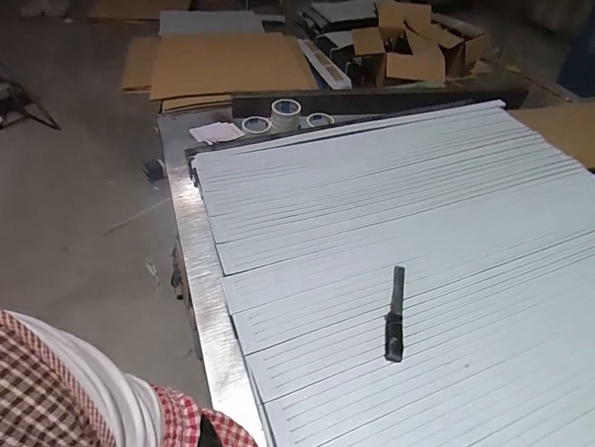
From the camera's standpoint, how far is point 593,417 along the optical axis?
0.554m

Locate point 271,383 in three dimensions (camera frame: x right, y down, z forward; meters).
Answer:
(-0.041, 0.251, 0.554)

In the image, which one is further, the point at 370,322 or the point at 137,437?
the point at 370,322

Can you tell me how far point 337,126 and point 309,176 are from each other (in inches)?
8.68

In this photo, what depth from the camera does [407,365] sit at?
1.941 ft

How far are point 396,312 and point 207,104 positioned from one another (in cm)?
171.5

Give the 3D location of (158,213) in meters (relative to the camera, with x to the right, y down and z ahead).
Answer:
(-0.691, -0.049, 1.746)

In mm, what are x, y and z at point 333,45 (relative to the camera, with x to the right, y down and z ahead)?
(252, -1247, 2463)

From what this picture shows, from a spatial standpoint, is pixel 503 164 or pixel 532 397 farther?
pixel 503 164

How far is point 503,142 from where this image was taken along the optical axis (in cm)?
98.8

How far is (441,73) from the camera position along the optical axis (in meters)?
2.406

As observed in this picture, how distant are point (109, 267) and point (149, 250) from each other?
236 mm

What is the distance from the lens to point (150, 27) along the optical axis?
2148 millimetres

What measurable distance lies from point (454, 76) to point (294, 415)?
262.5 centimetres

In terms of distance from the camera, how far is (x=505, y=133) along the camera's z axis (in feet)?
3.337

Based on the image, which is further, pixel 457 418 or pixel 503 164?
pixel 503 164

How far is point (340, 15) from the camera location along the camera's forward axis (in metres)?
2.161

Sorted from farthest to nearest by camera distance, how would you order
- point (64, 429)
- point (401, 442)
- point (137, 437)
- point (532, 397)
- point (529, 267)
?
point (529, 267) → point (532, 397) → point (401, 442) → point (137, 437) → point (64, 429)

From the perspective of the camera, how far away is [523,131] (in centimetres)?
103.9

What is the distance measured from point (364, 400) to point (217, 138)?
829 mm

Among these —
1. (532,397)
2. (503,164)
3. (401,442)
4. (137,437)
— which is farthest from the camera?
(503,164)

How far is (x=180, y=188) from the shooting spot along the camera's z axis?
931 millimetres

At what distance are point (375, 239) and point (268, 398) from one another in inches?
15.33
